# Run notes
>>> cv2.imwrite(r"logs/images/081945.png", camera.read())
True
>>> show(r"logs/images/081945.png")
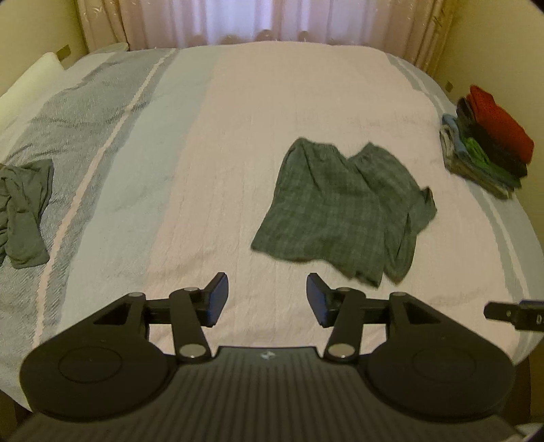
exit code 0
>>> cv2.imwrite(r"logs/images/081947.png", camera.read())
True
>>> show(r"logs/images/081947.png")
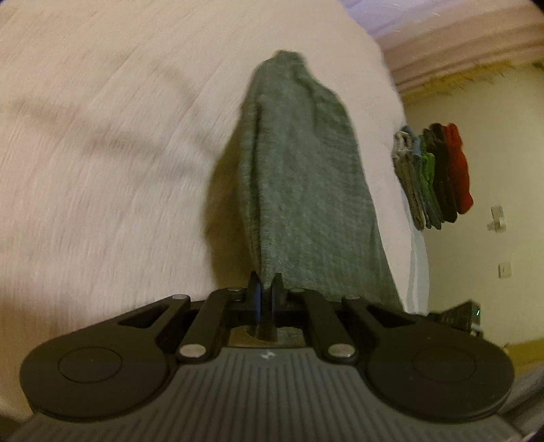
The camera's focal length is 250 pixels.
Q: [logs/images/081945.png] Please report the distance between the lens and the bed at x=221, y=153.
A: Approximately 616 millimeters
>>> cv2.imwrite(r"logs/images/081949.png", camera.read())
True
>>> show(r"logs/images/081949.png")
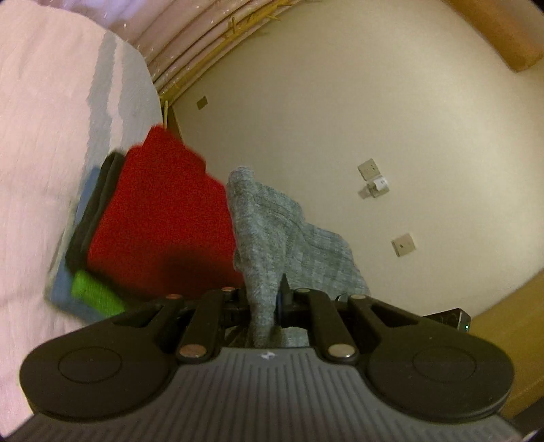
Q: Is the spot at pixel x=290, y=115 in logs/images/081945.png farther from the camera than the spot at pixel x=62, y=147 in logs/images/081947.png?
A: Yes
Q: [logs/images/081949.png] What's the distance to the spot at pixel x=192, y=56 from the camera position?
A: Approximately 1092 millimeters
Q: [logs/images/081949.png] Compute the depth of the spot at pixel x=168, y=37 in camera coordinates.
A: Approximately 920 millimeters
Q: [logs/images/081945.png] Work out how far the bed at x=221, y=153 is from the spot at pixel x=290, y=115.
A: Approximately 252 millimeters
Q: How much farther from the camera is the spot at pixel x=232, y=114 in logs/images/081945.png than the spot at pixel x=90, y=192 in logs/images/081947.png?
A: 586 millimeters
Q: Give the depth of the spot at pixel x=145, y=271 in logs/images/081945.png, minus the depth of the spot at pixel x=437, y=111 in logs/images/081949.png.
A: -488 millimeters
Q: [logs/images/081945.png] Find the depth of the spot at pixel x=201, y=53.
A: Approximately 994 millimeters
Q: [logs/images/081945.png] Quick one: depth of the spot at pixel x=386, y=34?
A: Approximately 1324 millimeters
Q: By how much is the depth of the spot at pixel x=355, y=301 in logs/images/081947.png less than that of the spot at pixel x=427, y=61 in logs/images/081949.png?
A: 807 millimeters
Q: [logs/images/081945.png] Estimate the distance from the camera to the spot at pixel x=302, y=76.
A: Approximately 866 millimeters
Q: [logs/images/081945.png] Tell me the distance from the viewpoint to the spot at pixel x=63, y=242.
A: Approximately 413 millimeters
